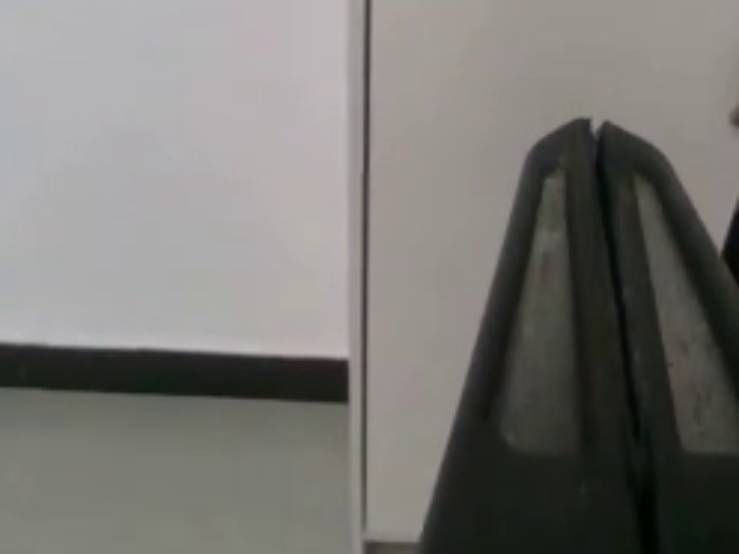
range to pixel (406, 19): 515 mm
range to pixel (400, 367): 711 mm
range to pixel (248, 513): 1059 mm
range to pixel (46, 96): 918 mm
range to pixel (308, 442): 1106 mm
range to pixel (43, 385): 1160 mm
